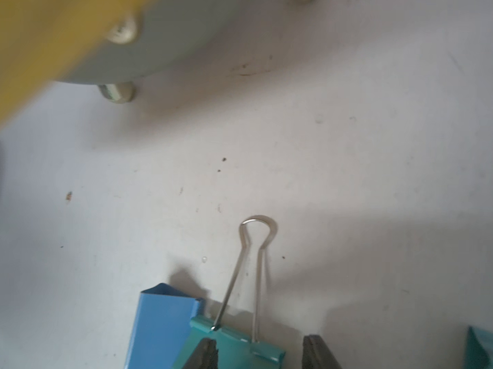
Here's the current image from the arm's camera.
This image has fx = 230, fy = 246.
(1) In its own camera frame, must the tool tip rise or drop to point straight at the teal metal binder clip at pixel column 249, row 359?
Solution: down
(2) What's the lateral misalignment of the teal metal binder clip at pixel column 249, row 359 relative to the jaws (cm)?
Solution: 0.1 to the right
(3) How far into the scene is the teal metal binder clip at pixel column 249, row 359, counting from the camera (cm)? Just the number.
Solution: 10.1
